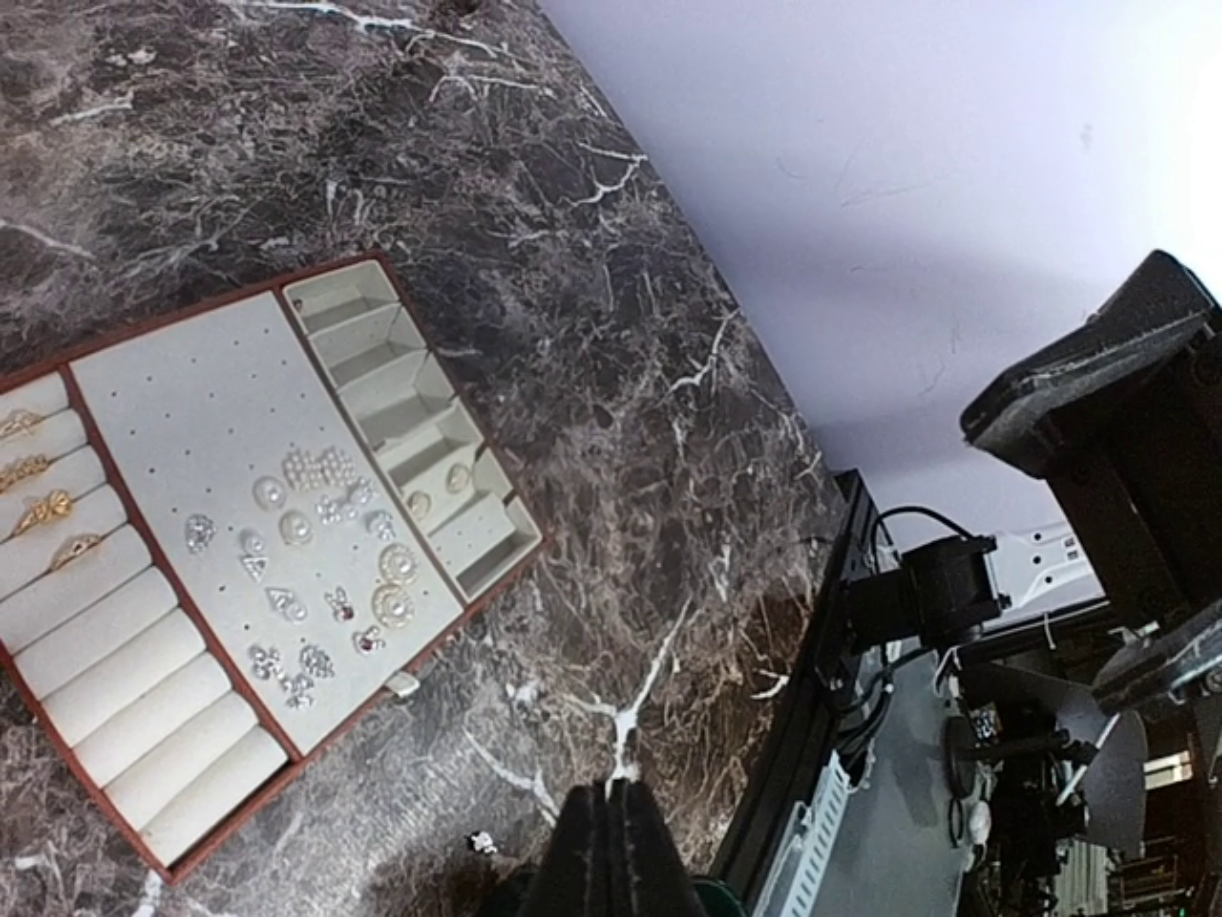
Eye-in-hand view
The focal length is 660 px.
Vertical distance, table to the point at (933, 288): 17 cm
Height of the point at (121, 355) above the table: 2 cm
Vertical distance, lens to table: 23 cm
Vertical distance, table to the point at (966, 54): 32 cm
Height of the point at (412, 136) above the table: 0 cm
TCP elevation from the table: 16 cm
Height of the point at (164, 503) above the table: 2 cm
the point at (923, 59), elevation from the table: 28 cm
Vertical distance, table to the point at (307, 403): 2 cm
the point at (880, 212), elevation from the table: 16 cm
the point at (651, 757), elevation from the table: 0 cm
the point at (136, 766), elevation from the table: 2 cm
